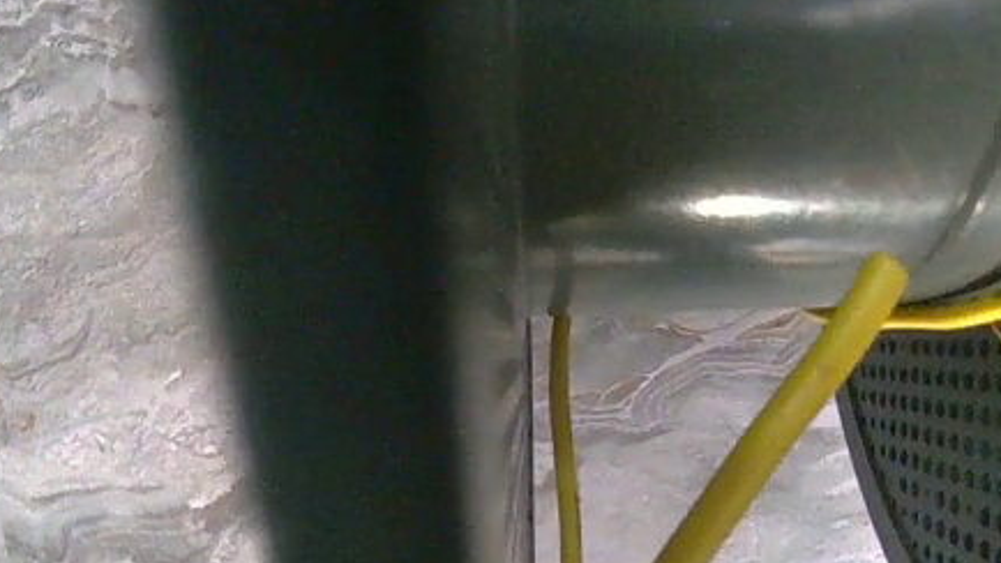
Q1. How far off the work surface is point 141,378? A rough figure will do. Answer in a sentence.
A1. Measured up from the work surface, point 141,378 is at 0 inches.

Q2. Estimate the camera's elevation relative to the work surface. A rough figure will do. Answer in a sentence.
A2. The lens's height over the work surface is 11 inches.

